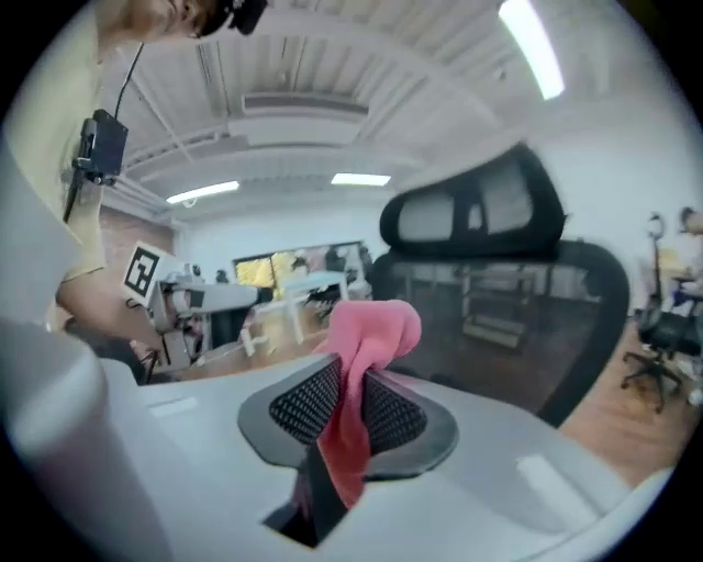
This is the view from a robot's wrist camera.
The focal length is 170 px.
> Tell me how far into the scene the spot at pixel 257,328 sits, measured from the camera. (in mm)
2590 mm.
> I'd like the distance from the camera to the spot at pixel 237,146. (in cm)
That's 155.8 cm.
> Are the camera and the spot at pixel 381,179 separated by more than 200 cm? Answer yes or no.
yes
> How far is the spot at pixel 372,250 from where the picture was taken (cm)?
The camera is 483.2 cm from the spot at pixel 372,250.
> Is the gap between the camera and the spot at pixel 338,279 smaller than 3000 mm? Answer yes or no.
yes
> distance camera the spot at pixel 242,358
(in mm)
The depth is 1687 mm.
